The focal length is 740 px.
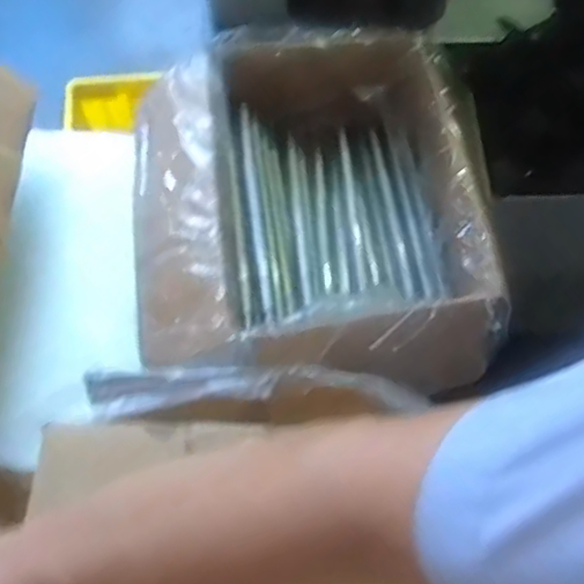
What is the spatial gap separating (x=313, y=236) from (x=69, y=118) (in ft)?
3.430

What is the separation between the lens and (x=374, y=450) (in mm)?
284

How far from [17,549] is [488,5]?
23.95 inches

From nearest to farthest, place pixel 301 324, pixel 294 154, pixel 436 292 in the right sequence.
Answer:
pixel 301 324 < pixel 436 292 < pixel 294 154

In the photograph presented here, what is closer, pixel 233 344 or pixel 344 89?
pixel 233 344

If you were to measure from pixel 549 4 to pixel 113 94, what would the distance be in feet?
3.461

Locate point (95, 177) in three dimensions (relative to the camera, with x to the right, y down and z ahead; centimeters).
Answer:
(-20.0, -11.8, 76.0)

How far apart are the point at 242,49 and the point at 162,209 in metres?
0.167

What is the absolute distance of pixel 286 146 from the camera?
70.7 centimetres

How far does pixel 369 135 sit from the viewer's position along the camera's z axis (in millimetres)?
728

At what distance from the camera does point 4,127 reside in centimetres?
67.6

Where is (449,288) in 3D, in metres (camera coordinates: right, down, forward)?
(0.134, -0.003, 0.628)

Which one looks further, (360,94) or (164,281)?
(360,94)

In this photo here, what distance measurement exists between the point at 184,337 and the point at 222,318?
3.4 centimetres

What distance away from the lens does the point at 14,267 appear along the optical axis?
2.286ft

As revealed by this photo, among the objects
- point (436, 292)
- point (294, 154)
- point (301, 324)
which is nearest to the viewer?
point (301, 324)

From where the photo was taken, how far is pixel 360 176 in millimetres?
722

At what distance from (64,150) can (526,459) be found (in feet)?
2.034

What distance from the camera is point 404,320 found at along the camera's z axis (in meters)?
0.531

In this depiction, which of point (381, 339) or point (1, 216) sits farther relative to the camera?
point (1, 216)

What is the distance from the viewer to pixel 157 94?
671 millimetres

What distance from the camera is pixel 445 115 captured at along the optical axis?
62.3 centimetres

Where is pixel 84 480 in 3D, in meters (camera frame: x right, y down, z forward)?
(-0.114, 0.103, 0.424)
